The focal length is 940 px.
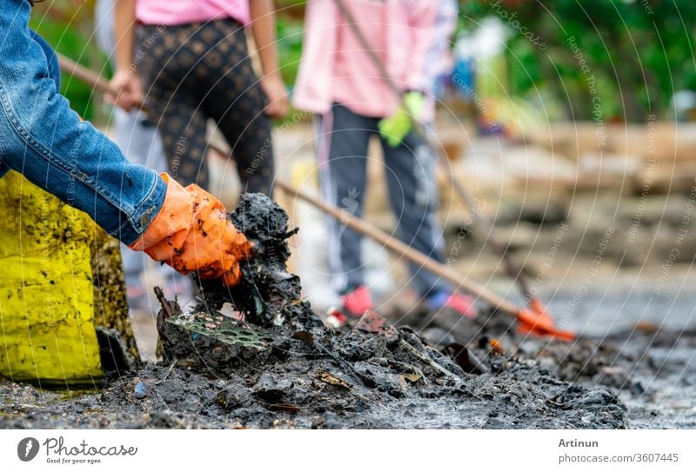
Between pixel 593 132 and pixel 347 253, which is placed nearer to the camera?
pixel 347 253

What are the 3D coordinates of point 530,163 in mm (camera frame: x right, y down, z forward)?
(1932, -766, 9922)

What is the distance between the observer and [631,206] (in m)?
9.12

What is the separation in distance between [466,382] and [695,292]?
15.9 ft

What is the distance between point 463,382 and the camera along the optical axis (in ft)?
7.90

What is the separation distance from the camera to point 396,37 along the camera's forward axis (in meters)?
4.52

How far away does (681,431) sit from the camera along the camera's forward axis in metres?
2.17

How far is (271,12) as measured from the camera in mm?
3480

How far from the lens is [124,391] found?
2297 mm

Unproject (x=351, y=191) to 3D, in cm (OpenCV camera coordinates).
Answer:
(2, -22, 465)

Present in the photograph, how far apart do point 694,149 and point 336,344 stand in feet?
29.3

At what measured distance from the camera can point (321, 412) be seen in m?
2.16

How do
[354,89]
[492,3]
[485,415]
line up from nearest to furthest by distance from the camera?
1. [485,415]
2. [354,89]
3. [492,3]

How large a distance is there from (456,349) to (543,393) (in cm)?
40

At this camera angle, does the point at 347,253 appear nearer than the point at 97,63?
Yes

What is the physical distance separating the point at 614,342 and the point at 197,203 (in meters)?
2.60

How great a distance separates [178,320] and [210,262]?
18 cm

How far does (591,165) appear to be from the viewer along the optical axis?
33.0 feet

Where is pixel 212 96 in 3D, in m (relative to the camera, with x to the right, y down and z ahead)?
(-0.48, -0.50, 3.34)

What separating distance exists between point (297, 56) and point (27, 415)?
32.8 ft

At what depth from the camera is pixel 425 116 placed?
4.78m

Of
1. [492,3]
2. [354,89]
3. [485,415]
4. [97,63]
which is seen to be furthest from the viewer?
[97,63]

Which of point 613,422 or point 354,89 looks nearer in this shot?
point 613,422
